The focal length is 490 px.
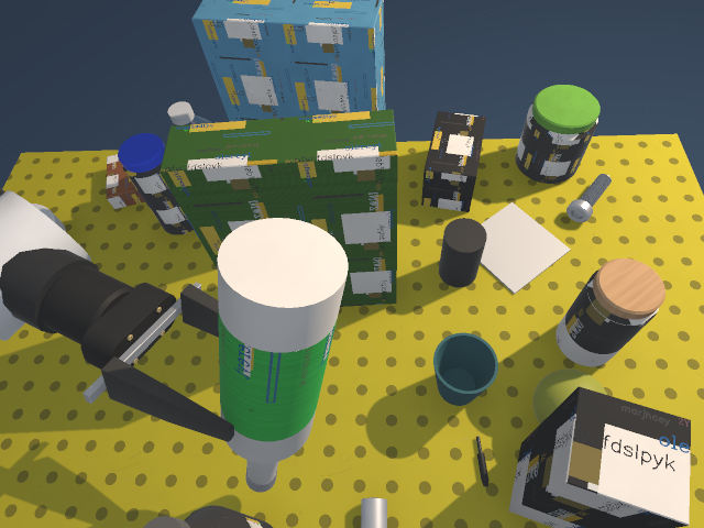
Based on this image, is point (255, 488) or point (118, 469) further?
point (118, 469)

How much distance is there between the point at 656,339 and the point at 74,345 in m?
0.72

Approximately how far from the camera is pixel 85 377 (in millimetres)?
611

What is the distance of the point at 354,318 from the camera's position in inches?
24.63

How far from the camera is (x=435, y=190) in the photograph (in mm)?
677

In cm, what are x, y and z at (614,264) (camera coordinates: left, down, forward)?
(-25.6, 0.1, 48.1)

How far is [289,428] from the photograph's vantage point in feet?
1.18

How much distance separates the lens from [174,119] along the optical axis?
630 mm

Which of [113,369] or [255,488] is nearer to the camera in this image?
[113,369]

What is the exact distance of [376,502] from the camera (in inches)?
19.31

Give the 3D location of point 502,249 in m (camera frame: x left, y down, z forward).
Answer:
(-0.201, -0.020, 0.659)

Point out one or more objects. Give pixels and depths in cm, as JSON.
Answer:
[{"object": "cup", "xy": [464, 367], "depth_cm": 57.2}, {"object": "jar", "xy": [150, 182], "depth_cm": 61.3}, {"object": "box", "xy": [452, 161], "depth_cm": 65.2}]

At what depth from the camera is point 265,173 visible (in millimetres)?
418

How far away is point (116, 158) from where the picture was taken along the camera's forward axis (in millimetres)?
767

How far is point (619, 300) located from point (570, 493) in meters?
0.19

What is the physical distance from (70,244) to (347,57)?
310 mm

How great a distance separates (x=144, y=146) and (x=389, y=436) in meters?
0.45

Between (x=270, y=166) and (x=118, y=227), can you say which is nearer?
(x=270, y=166)
